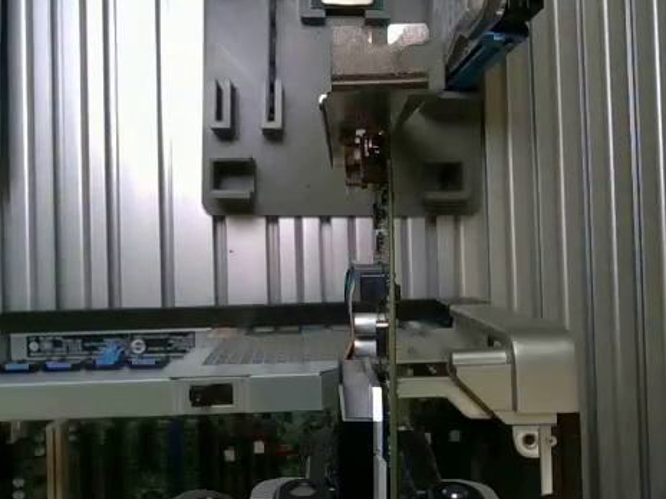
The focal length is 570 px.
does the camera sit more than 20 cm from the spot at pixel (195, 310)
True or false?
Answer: true
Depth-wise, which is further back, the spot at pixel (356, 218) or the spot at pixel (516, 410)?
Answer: the spot at pixel (356, 218)
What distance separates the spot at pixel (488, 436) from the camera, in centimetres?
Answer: 37.4 cm
